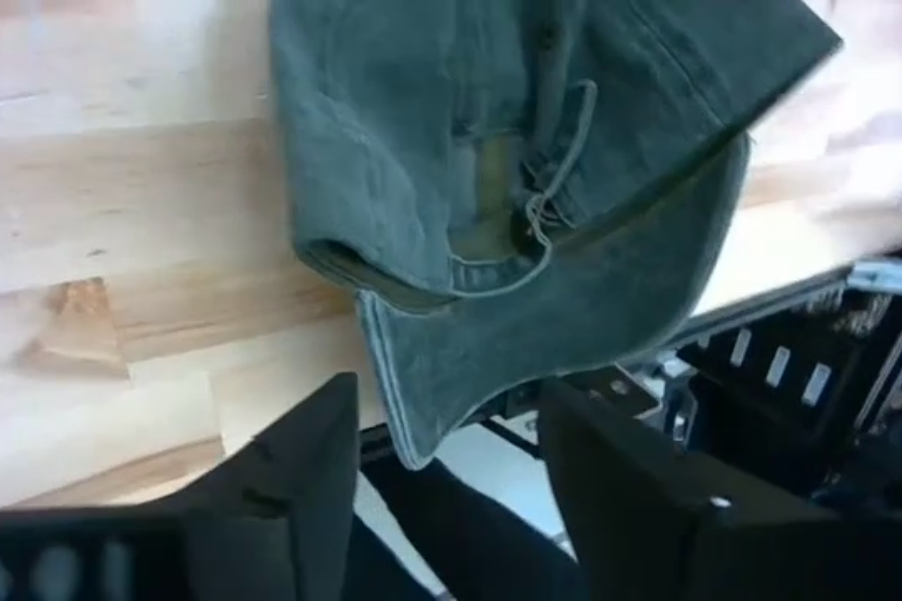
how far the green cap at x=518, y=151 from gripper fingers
approx 15.7 cm
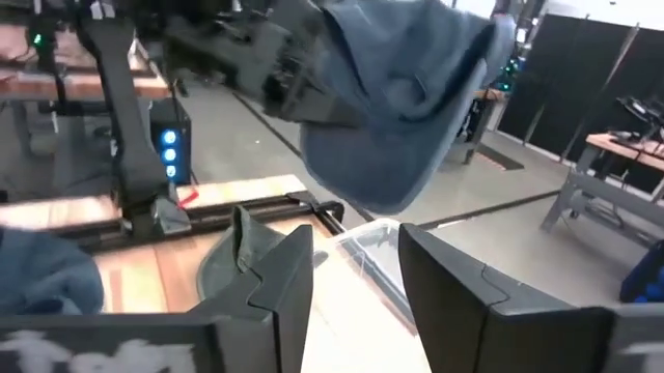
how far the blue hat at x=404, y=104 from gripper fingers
approx 21.4 cm
